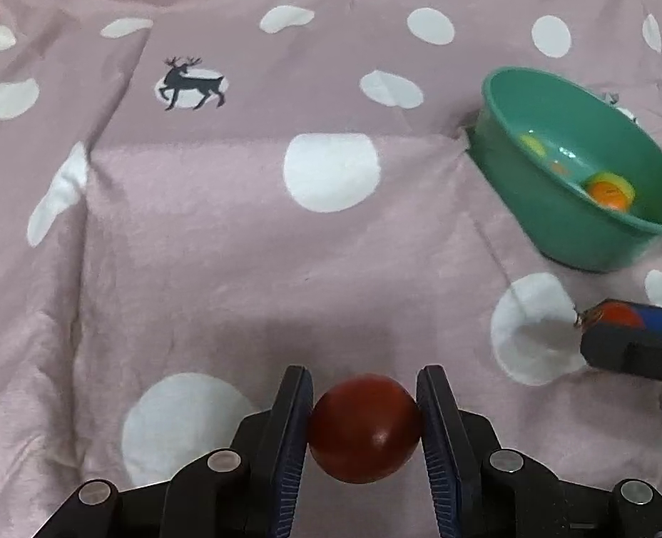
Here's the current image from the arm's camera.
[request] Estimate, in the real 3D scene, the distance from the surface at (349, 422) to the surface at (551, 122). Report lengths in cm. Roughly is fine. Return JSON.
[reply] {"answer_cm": 40}
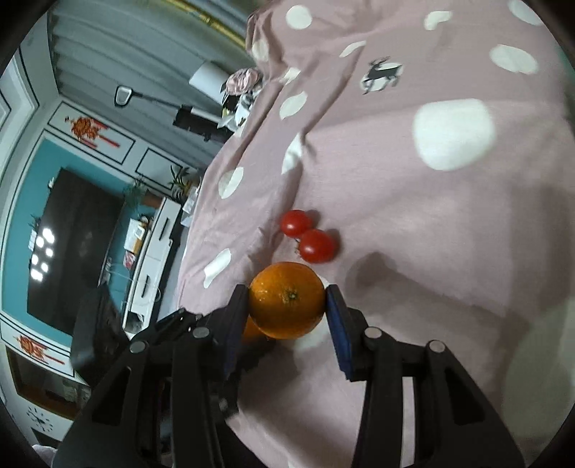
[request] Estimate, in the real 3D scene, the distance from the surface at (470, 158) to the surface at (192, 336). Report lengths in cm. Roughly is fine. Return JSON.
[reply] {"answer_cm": 19}
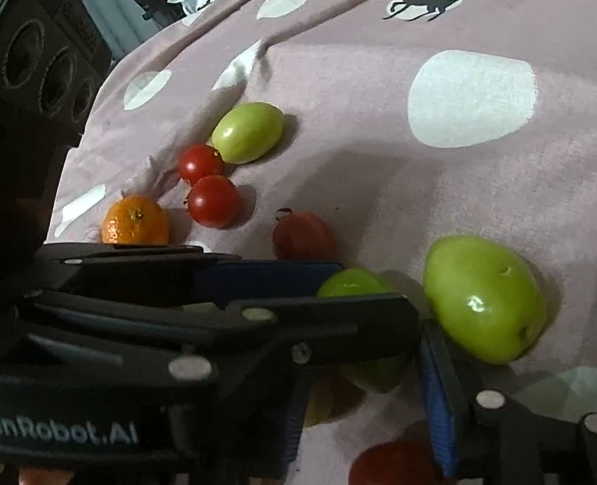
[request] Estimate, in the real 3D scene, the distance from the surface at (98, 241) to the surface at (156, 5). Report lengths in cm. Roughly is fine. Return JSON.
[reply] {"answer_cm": 133}
